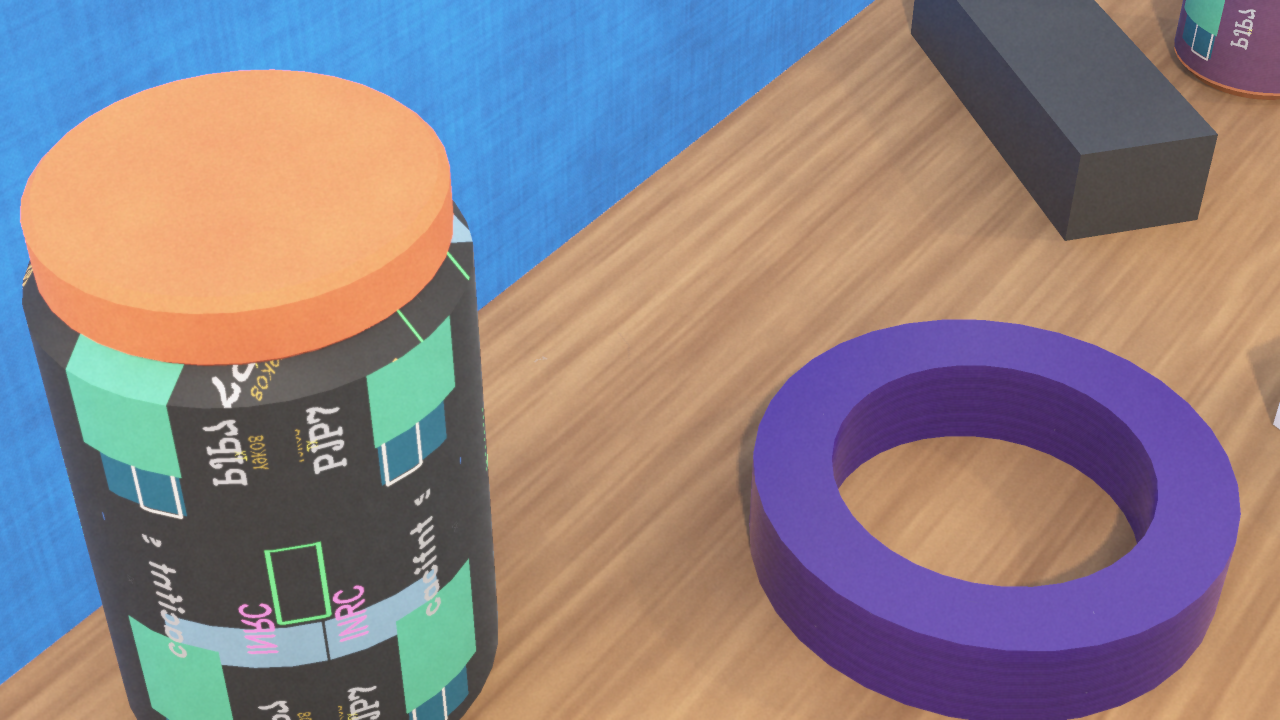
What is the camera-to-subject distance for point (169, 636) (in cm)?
36.0

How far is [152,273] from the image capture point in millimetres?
313

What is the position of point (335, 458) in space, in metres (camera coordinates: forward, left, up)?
(0.330, 0.055, -0.018)

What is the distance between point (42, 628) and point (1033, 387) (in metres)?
0.406

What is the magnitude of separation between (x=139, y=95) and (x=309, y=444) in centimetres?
8.2

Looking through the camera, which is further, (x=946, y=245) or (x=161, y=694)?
(x=946, y=245)

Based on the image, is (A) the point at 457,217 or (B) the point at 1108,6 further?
(B) the point at 1108,6

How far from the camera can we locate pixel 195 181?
33.4 cm

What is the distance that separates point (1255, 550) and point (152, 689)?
0.260 meters

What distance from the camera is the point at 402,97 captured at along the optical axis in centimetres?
74.8

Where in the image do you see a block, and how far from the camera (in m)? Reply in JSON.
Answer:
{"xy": [1072, 110], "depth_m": 0.544}

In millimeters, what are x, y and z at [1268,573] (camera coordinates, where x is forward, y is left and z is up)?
(441, -151, -51)

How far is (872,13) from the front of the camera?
649 millimetres

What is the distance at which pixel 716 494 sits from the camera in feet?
1.514

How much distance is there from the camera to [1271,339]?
1.672ft

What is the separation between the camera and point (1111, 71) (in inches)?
22.07

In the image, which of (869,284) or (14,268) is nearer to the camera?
(869,284)

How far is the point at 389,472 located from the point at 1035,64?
11.83 inches
